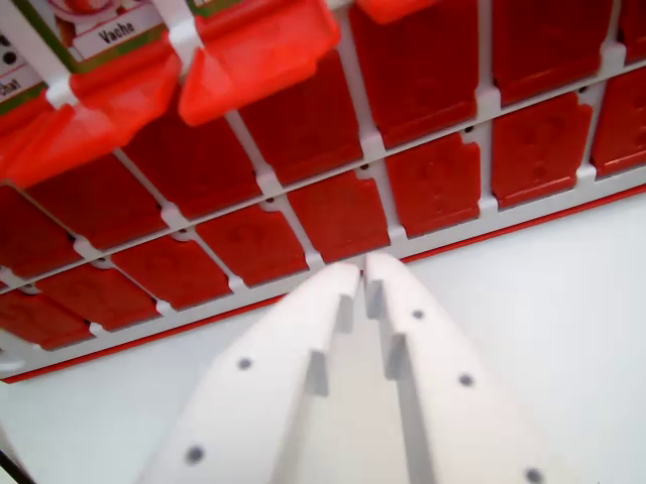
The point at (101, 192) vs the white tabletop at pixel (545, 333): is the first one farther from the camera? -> No
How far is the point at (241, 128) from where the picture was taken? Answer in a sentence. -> The point at (241, 128) is at a depth of 9.0 centimeters.
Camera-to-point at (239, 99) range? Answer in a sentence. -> From the viewpoint of this photo, the point at (239, 99) is 5.5 centimeters away.
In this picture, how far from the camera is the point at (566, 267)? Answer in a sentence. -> Measured from the camera, the point at (566, 267) is 13.3 centimeters away.
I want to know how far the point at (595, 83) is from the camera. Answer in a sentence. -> The point at (595, 83) has a depth from the camera of 9.3 centimeters.
